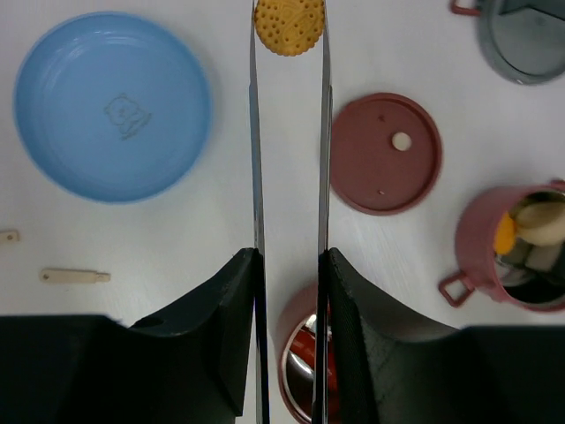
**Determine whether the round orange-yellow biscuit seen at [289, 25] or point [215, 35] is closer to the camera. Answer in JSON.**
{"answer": "round orange-yellow biscuit seen at [289, 25]"}

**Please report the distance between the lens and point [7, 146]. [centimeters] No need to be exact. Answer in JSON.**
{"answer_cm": 37}

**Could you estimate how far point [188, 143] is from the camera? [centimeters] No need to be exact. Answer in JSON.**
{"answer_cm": 38}

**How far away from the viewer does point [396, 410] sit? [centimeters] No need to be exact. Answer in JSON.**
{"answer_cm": 6}

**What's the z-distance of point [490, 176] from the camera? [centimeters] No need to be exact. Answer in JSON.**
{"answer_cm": 44}

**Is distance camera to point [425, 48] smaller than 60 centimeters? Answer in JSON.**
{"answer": true}

